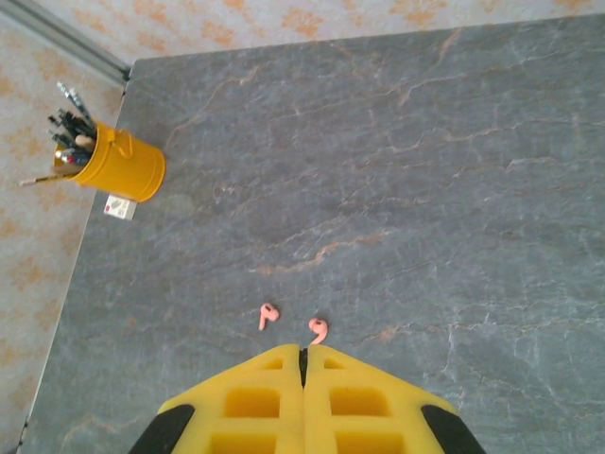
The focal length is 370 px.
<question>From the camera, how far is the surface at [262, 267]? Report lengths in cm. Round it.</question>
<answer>46</answer>
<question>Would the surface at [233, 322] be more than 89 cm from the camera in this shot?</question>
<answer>No</answer>
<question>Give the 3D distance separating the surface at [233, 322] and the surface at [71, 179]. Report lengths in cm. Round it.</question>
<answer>28</answer>
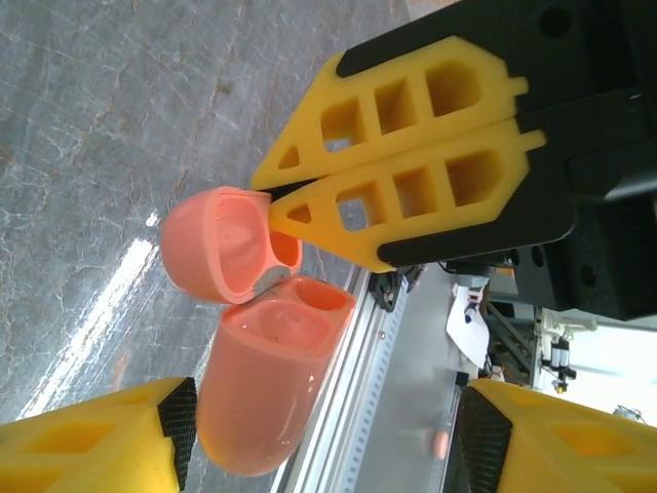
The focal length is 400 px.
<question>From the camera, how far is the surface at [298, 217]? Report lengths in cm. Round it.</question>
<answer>10</answer>
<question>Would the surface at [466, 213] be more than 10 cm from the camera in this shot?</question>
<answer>No</answer>
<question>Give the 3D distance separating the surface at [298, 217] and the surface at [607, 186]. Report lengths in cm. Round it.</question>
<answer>6</answer>
